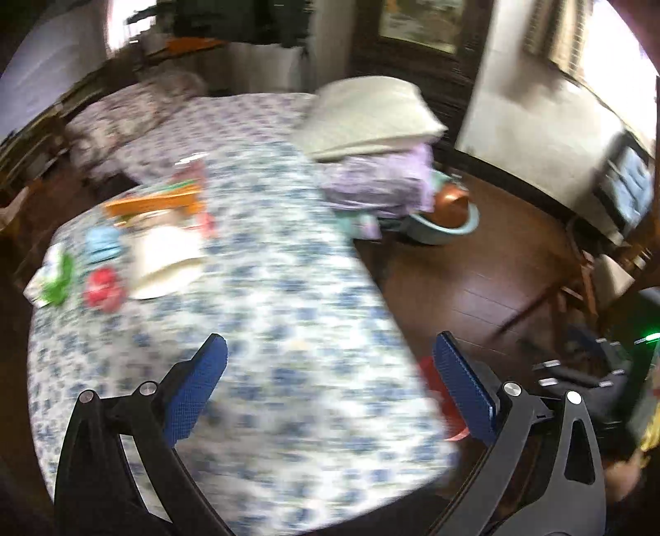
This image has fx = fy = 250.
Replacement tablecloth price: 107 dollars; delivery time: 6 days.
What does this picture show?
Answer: It shows a gripper's two fingers with blue pads above a table covered in a blue and white floral cloth, in a room with a wooden floor.
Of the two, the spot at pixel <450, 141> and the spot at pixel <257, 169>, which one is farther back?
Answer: The spot at pixel <450, 141> is deeper.
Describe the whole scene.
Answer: A table with a blue and white floral cloth fills much of the view, with a few small items near its far left side, including something orange, something red and a light blue cloth. Behind it are a bed with patterned bedding, a cream pillow on a pile of fabric and a dark wooden door. Two dark gripper fingers with blue pads reach in from the bottom, and bright light comes in at the upper right.
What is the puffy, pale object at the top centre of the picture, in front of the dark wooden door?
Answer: It is a cream-coloured pillow.
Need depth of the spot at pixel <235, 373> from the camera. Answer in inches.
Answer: The camera is 7.3 inches from the spot at pixel <235, 373>.
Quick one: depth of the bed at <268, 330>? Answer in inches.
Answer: The bed at <268, 330> sits about 8.3 inches away.
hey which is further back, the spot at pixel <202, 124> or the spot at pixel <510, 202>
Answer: I think the spot at pixel <510, 202>.
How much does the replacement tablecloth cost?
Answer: 107 dollars
